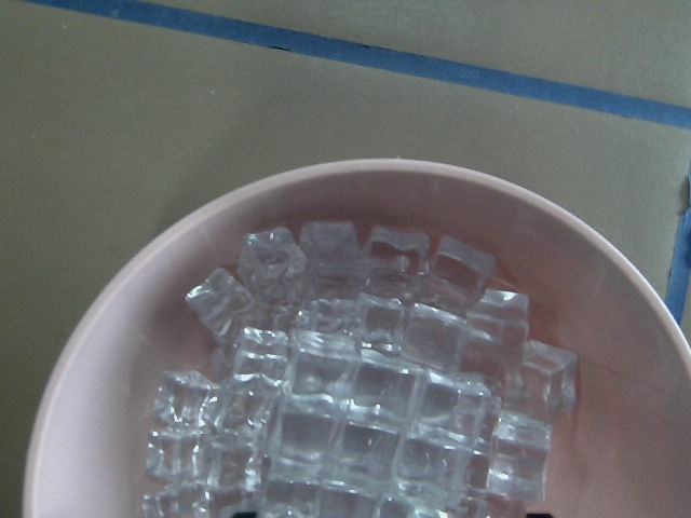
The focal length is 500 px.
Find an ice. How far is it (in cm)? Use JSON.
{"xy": [219, 299], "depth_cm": 18.6}
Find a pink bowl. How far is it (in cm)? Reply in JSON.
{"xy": [620, 461], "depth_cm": 18.1}
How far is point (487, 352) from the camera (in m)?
0.195
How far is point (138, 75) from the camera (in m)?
0.234
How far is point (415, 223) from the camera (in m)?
0.186
